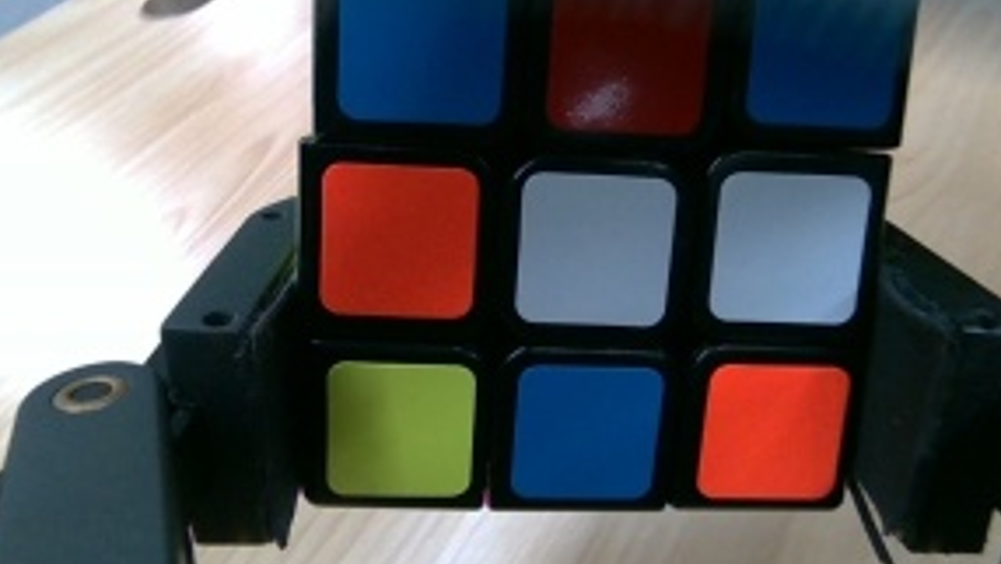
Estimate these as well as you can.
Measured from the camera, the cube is 8.2 cm away.
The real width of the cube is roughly 1.6 cm.
